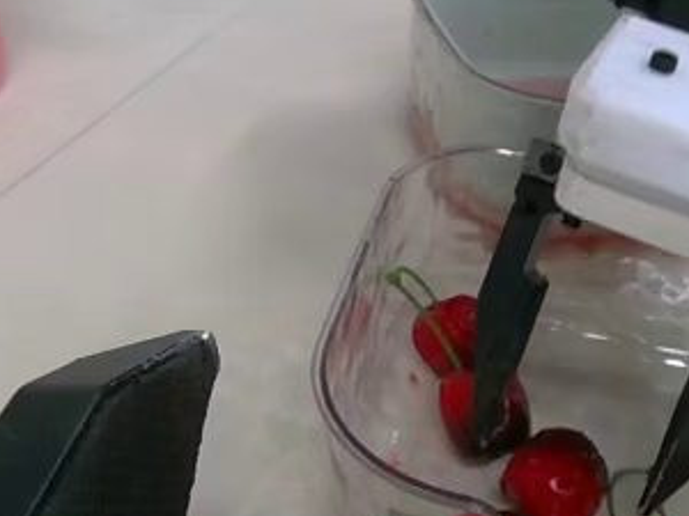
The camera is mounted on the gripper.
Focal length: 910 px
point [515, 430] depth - 276 mm
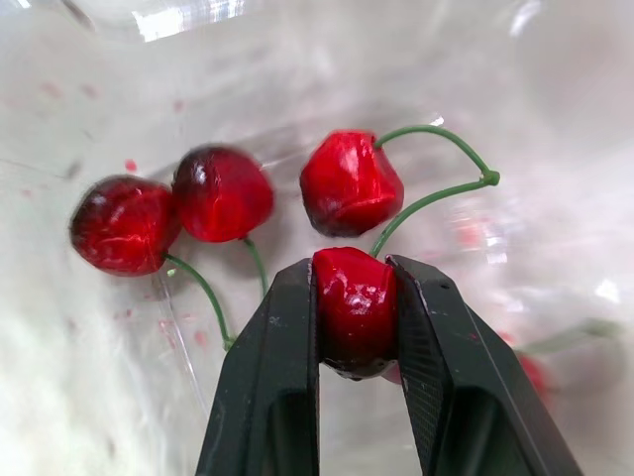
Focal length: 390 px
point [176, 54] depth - 143 mm
